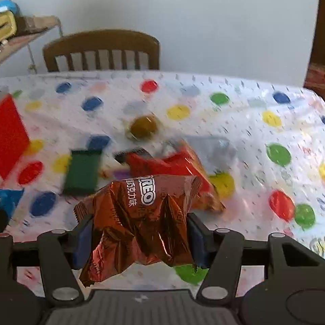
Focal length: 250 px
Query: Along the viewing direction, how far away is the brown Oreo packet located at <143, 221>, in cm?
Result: Looks like 13 cm.
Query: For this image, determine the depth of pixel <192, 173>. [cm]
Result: I'd estimate 28 cm.
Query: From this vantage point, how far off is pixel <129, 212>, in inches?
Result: It's 5 in away.
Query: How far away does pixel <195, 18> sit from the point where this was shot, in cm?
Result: It's about 103 cm away.
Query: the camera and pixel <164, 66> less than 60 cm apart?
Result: no
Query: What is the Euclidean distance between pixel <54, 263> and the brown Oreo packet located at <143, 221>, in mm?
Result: It's about 66 mm.
